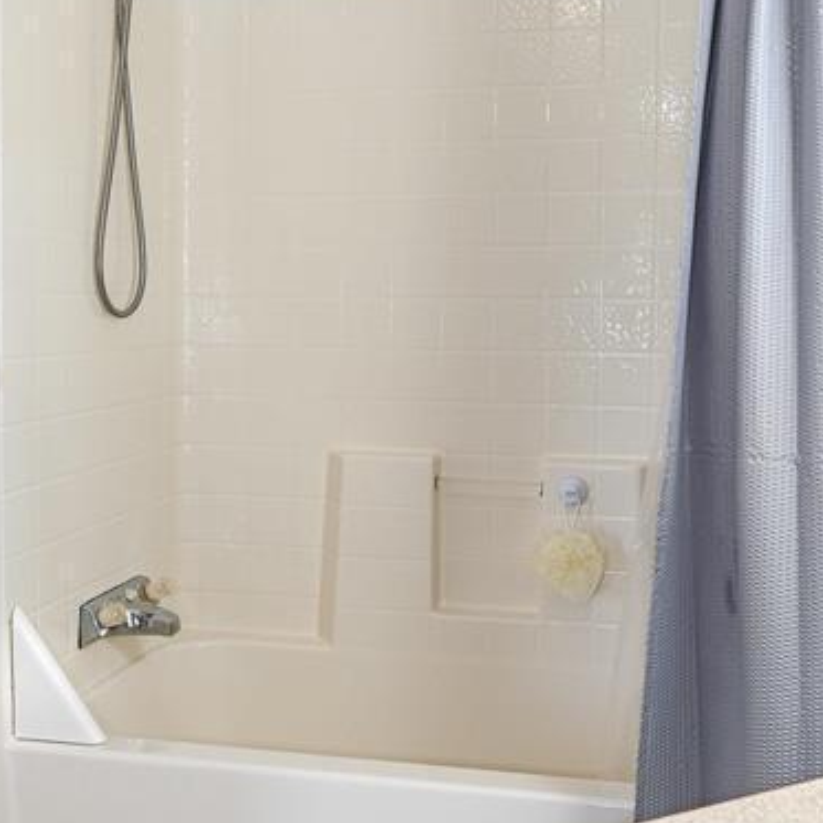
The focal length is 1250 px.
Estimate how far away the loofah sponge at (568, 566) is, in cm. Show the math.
Opposite edges: (572, 529), (572, 601)
Physical span ≈ 16.0 cm
Apparent span = 601 − 529 = 72 px
Distance = focal length × physical span ÷ apparent span = 1250 × 16.0 ÷ 72 = 277.8 cm
